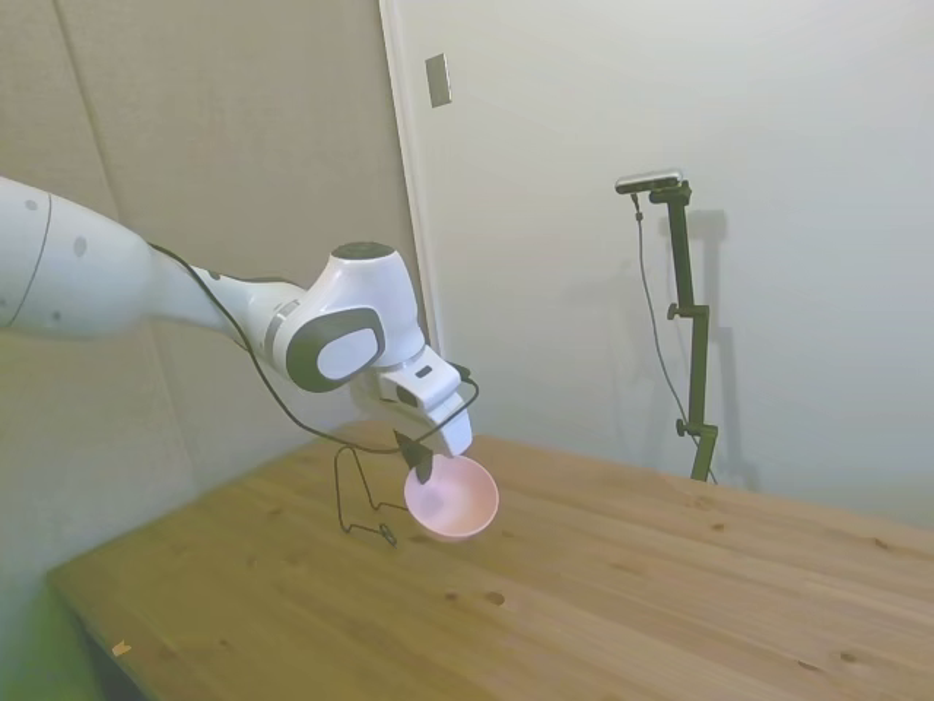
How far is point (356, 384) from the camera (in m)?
0.770
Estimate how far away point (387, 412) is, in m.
0.748
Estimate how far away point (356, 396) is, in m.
0.788
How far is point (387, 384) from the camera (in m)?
0.665
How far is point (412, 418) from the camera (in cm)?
70.8
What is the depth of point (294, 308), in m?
0.593
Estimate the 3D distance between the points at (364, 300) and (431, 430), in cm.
18.3
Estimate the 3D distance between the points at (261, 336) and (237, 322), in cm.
4.9
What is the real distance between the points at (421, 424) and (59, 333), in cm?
38.2
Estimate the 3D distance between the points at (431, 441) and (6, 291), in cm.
44.1
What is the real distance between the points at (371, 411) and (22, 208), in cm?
46.0
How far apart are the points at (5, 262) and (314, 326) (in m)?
0.248
